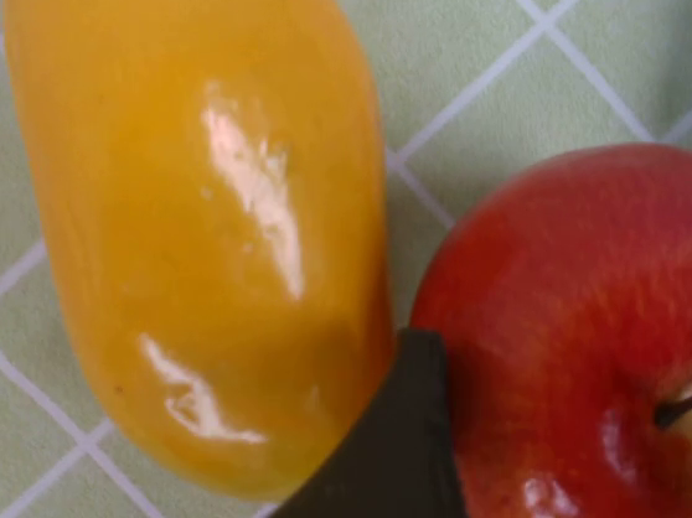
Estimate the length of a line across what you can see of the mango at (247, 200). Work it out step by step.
True size ≈ 6.2 cm
Edge pixels: (42, 224), (383, 185)
Size in the image = √((383 - 42)² + (224 - 185)²) = 343 px
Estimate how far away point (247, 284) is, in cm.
12.3
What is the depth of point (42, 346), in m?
0.177
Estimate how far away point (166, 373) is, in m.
0.125
